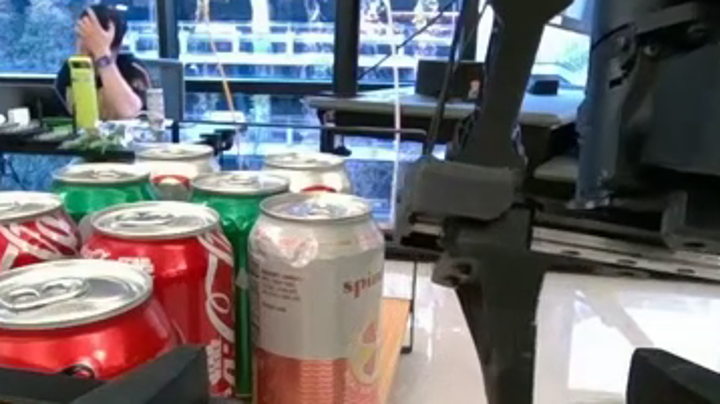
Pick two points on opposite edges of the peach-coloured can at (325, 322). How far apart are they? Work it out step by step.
Real size ≈ 6.2 cm
Opposite edges: (254, 322), (381, 322)
Size in pixels = 381 - 254 = 127 px
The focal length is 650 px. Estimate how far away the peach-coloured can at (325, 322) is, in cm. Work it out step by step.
Depth = focal length × real size / size in pixels = 650 × 6.2 / 127 = 31.7 cm
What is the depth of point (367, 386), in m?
0.33
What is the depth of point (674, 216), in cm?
19.5
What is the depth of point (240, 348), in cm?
33.3
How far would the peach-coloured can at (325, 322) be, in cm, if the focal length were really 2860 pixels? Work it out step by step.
Depth = focal length × real size / size in pixels = 2860 × 6.2 / 127 = 139.6 cm
